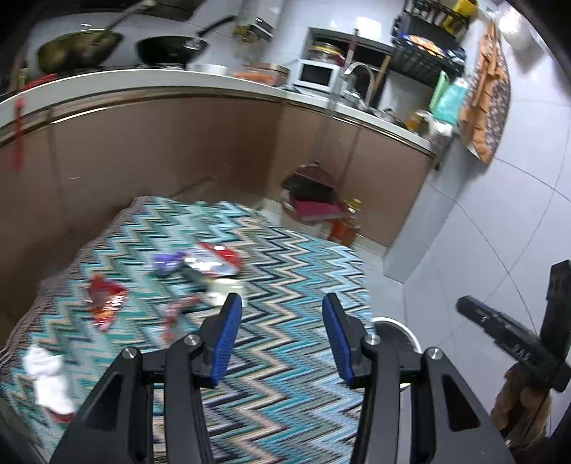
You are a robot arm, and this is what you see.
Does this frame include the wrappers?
Yes.

